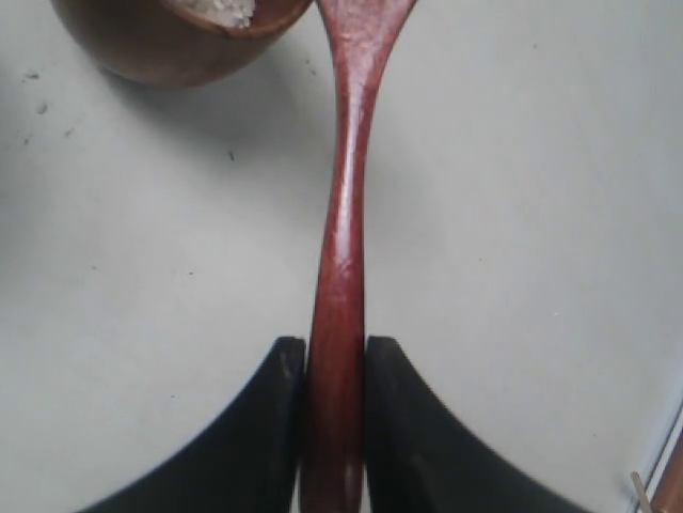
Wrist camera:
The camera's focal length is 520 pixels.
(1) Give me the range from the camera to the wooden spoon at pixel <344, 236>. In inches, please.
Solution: 4.3in
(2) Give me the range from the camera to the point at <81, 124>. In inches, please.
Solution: 7.8in
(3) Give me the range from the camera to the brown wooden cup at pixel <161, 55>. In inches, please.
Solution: 6.2in
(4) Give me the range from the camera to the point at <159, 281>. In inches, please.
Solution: 8.7in
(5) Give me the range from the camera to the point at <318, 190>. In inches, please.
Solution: 10.3in
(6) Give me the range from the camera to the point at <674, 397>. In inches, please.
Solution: 20.4in
